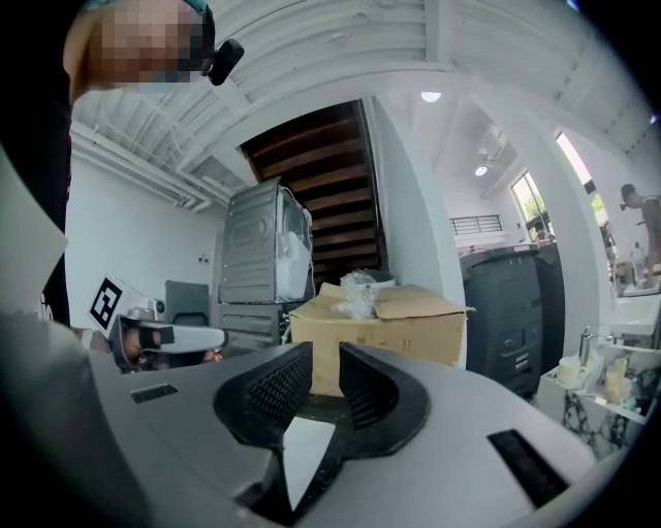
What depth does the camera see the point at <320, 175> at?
~1.64 m.
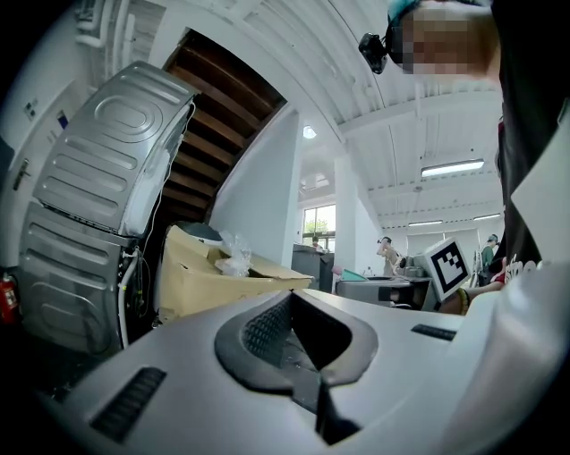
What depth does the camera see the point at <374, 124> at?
~1.19 m.
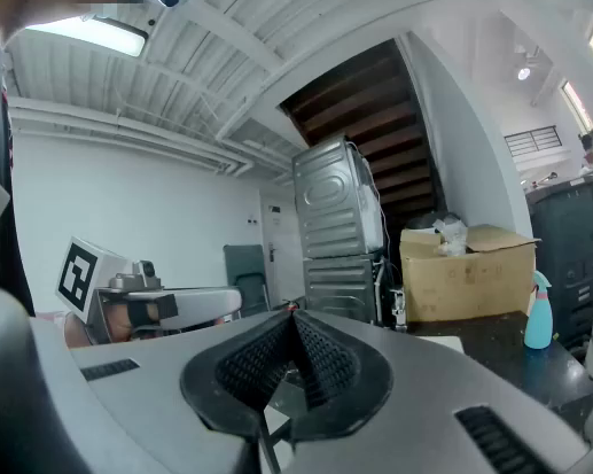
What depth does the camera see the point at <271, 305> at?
~2.63 m.
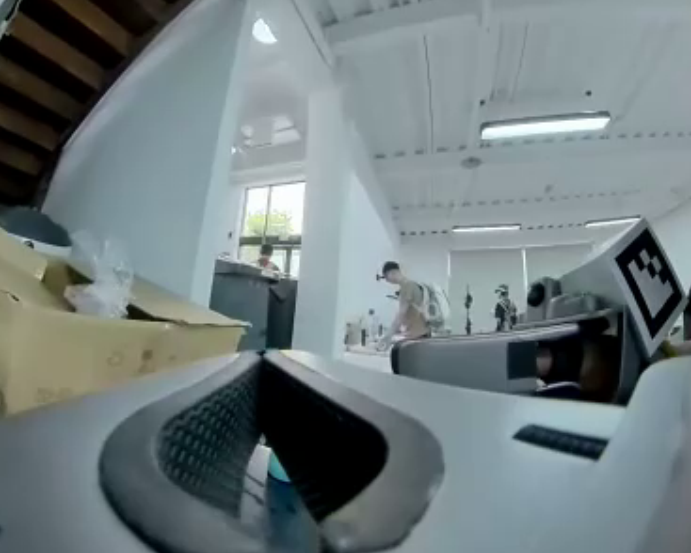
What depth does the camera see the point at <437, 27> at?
~1.36 m.
